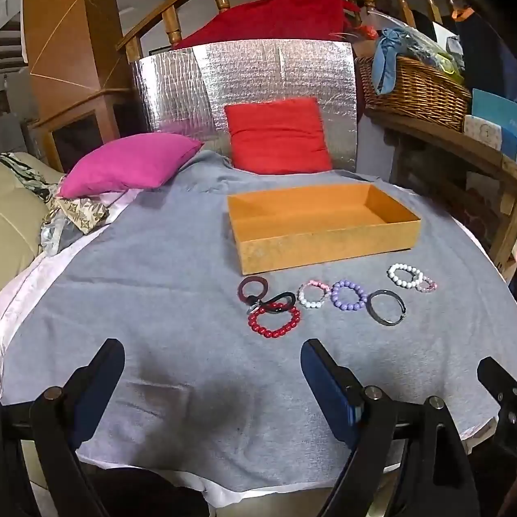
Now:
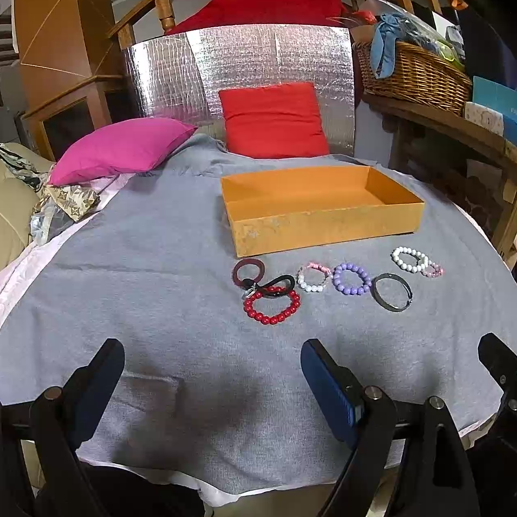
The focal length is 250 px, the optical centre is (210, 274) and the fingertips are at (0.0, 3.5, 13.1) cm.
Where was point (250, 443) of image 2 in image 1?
[254, 445]
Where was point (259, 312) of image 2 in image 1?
[263, 327]
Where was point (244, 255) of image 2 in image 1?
[249, 272]
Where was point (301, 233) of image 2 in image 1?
[303, 252]
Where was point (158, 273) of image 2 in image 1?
[168, 289]
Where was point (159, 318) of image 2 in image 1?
[170, 330]
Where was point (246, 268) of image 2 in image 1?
[251, 285]
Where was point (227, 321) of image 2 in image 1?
[233, 335]
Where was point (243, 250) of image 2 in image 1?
[248, 269]
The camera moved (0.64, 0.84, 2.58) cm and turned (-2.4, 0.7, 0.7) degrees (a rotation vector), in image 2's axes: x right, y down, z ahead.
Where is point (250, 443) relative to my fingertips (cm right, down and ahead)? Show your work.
Match in image 1: (254, 445)
Lens distortion: too large to triangulate
Estimated depth ~ 18.5 cm
Right of the camera ~ 3.6 cm
Down from the camera ~ 15.1 cm
From the fingertips = (right, down, depth) - fingertips = (3.6, 15.1, 18.5) - (0.0, 3.5, 13.1) = (3.6, 11.6, 5.4) cm
Would the fingertips close on that exact spot? no
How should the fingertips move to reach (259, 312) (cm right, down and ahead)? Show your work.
Match in image 1: (263, 327)
Lens distortion: small
Without the rotation = (263, 327) rotated by (2.4, -0.7, -0.7) degrees = (260, 315)
Parallax in y = 315 - 312 = 3 px, too small to triangulate
Estimated depth ~ 29.5 cm
Right of the camera ~ 5.9 cm
Down from the camera ~ 4.6 cm
From the fingertips = (right, down, depth) - fingertips = (5.9, 4.6, 29.5) - (0.0, 3.5, 13.1) = (5.9, 1.1, 16.4) cm
Would the fingertips close on that exact spot? no
